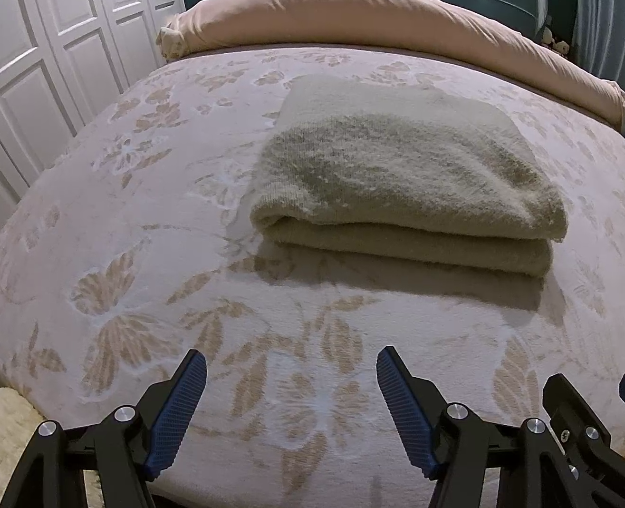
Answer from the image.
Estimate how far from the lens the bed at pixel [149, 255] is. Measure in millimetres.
approximately 211 mm
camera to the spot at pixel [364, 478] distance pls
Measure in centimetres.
approximately 12.2 cm
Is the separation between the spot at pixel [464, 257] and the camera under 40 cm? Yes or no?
yes
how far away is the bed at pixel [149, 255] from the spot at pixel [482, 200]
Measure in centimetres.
approximately 25.3 cm
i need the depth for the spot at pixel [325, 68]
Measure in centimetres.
approximately 49.3 cm
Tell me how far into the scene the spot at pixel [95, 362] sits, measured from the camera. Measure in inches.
approximately 6.1 in
